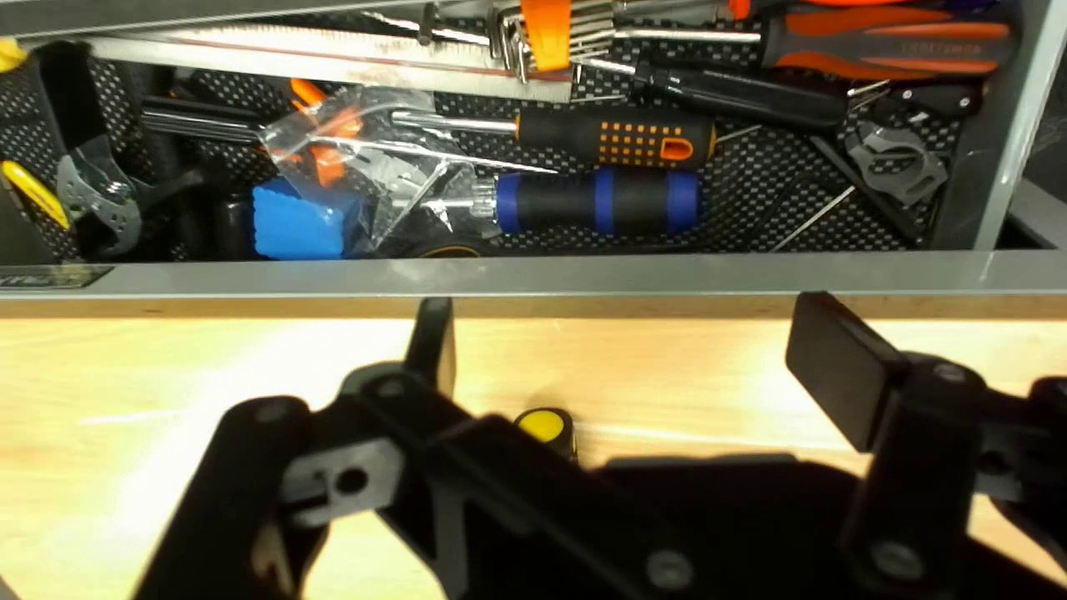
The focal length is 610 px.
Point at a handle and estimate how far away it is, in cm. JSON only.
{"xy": [617, 201], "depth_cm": 38.8}
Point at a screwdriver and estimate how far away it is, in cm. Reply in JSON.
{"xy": [631, 136], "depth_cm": 37.7}
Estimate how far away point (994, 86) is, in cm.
32.8
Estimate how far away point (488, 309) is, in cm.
32.4
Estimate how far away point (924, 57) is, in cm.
31.7
